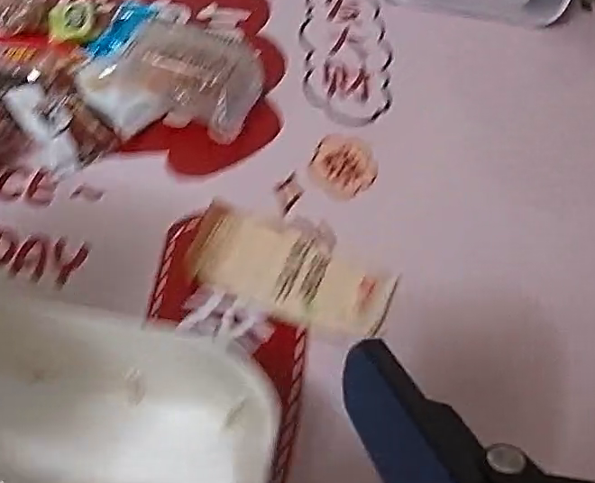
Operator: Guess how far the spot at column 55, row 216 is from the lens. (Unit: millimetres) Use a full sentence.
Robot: The spot at column 55, row 216 has a depth from the camera of 337 mm.
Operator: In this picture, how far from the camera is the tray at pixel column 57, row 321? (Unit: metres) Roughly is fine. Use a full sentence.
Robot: In camera coordinates, the tray at pixel column 57, row 321 has a depth of 0.22 m.
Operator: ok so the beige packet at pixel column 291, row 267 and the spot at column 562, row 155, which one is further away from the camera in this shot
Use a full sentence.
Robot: Given the beige packet at pixel column 291, row 267 and the spot at column 562, row 155, the farther one from the lens is the spot at column 562, row 155.
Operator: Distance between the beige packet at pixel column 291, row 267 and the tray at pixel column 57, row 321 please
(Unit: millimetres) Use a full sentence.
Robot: Measured in 3D, the distance from the beige packet at pixel column 291, row 267 to the tray at pixel column 57, row 321 is 150 mm.
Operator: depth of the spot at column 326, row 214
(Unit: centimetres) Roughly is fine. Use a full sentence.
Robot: Along the camera's viewing axis, the spot at column 326, row 214 is 37 cm out.
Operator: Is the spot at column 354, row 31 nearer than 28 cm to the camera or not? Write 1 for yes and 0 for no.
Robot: 0
